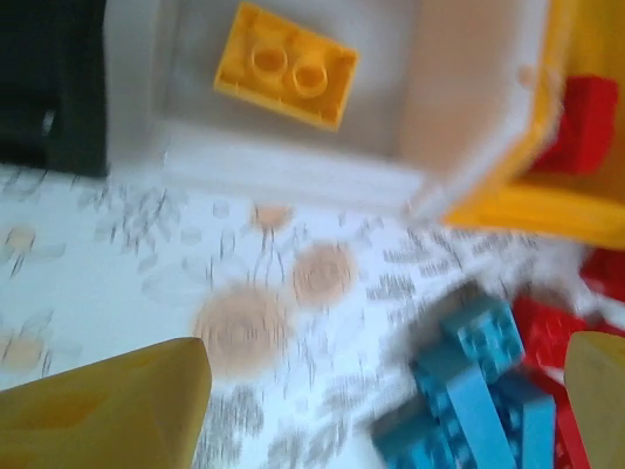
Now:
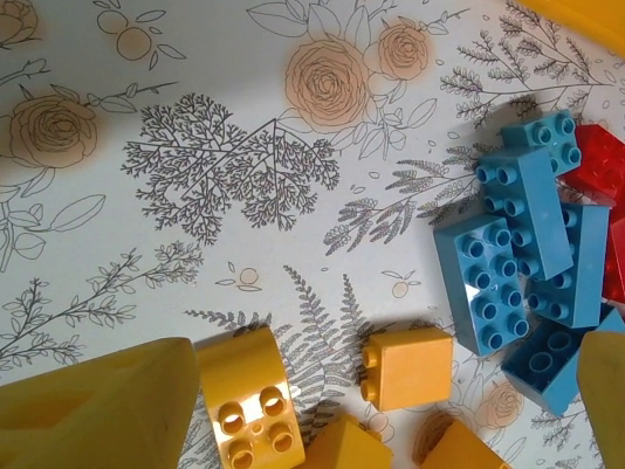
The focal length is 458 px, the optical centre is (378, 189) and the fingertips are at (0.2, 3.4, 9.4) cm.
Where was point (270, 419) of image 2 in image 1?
out of view
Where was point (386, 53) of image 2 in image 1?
[303, 283]
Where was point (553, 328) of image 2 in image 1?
out of view
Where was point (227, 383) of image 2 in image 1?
out of view
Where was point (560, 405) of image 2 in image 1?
out of view
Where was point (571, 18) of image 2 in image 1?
[502, 217]
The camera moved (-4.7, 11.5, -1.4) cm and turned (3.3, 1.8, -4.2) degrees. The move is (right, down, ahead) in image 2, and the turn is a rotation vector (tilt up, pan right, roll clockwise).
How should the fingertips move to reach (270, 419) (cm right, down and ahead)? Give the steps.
Match in image 1: out of view, so can't triangulate
Estimated depth ≈ 17.9 cm
Right of the camera = (x - centre x) × depth / focal length = (270 - 378) × 17.9 / 458 = -4.2 cm
Down from the camera = (y - centre y) × depth / focal length = (419 - 189) × 17.9 / 458 = 9.0 cm
Offset = (right, down, depth) - fingertips = (-4.2, 9.0, 17.9) - (0.2, 3.4, 9.4) = (-4.4, 5.6, 8.5) cm
Between the fingers? no
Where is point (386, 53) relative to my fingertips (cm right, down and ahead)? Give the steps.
Match in image 1: (303, 283)
Lens distortion: small
With the camera's turn undone = (303, 283) rotated by (-3.3, -1.8, 4.2) degrees = (279, 305)
Shift in y = 305 - 53 = 252 px
Pixels from centre = 305 - 189 = 116 px
Depth = (focal length × move down - pixels from centre × move ahead) / shift = (458 × 11.5 - 116 × (-1.4)) / 252 = (5267 - (-162.4)) / 252 = 5429.4 / 252 = 21.5 cm
Right of the camera = (x - centre x) × depth / focal length = (386 - 378) × 21.5 / 458 = 0.4 cm
Down from the camera = (y - centre y) × depth / focal length = (53 - 189) × 21.5 / 458 = -6.4 cm
Offset = (right, down, depth) - fingertips = (0.4, -6.4, 21.5) - (0.2, 3.4, 9.4) = (0.2, -9.8, 12.1) cm
Between the fingers? no
